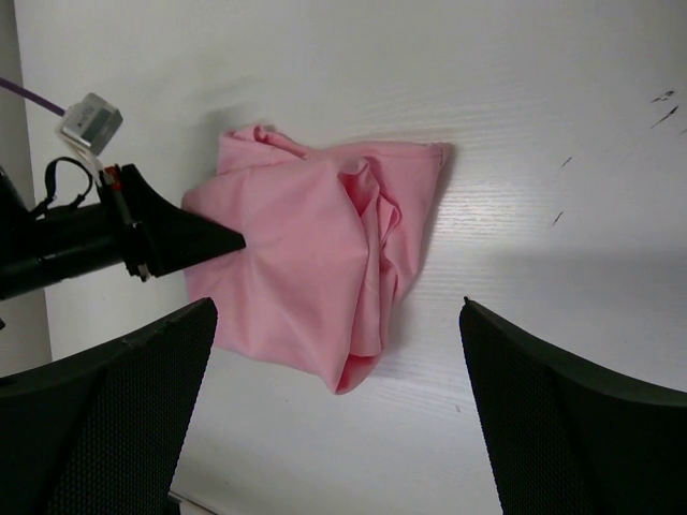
viewer distance to the spot at (94, 88) ... 0.54 metres.
camera range to the spot at (495, 160) ... 0.29 metres.
camera range to the spot at (418, 491) ... 0.35 metres.
nearer of the spot at (121, 34) and the spot at (235, 218) ... The spot at (235, 218).
the spot at (510, 231) distance from viewpoint ... 0.29 metres.
range to the spot at (437, 43) ... 0.30 metres.
range the spot at (437, 43) to the spot at (94, 88) ... 0.47 metres.
